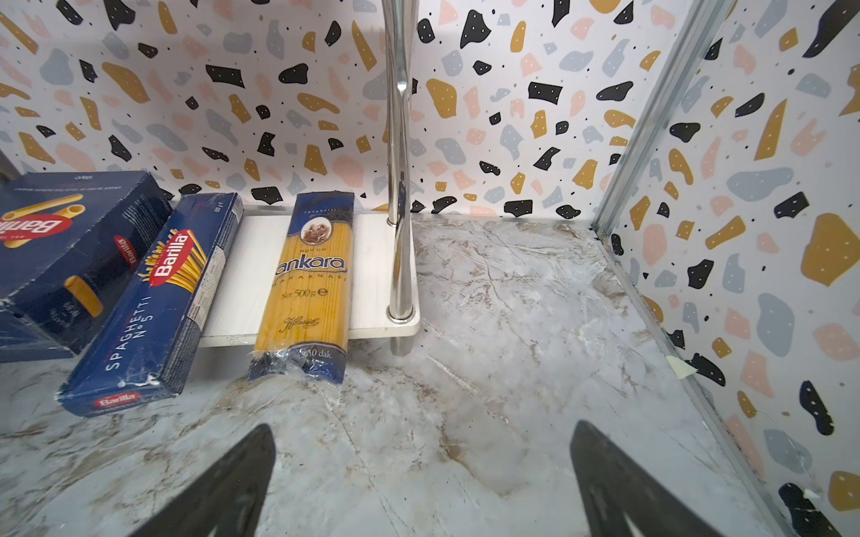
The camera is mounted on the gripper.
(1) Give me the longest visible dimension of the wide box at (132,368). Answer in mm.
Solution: 262mm
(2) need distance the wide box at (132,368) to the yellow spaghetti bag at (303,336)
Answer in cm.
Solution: 12.2cm
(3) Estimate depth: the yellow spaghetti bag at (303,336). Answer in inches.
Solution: 10.4in
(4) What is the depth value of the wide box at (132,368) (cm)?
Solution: 22.9cm
